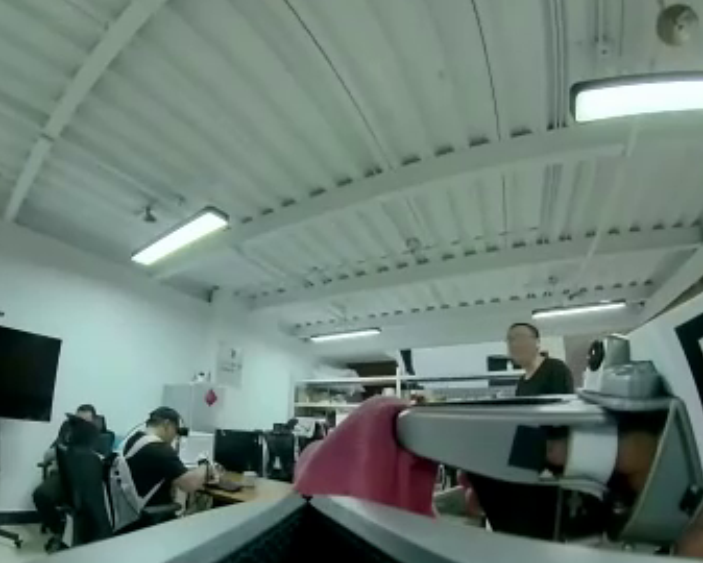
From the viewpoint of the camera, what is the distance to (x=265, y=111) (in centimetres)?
221.9

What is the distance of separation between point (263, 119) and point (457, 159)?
1587mm

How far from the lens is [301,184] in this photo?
2.946 meters

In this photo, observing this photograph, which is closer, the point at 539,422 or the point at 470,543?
the point at 470,543

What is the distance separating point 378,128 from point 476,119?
764mm

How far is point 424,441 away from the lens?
0.150 m

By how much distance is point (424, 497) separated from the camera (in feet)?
0.469

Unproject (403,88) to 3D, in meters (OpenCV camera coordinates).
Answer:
(0.390, -1.374, 2.140)

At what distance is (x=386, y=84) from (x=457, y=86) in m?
0.500

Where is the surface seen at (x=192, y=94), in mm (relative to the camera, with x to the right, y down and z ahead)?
(-1088, -1394, 1990)

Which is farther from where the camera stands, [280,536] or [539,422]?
[539,422]

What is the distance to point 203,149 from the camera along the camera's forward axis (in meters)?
2.444

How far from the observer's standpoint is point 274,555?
0.069 meters

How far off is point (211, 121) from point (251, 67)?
569 millimetres

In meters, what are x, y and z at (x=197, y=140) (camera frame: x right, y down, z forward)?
(-1.228, -1.204, 2.358)

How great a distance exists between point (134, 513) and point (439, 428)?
6.496 feet

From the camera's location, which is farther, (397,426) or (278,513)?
(397,426)

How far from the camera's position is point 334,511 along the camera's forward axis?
0.081 metres

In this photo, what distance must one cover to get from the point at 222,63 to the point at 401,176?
166.6 cm

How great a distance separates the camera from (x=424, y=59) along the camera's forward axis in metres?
1.932

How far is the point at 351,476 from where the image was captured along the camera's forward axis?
0.140 meters
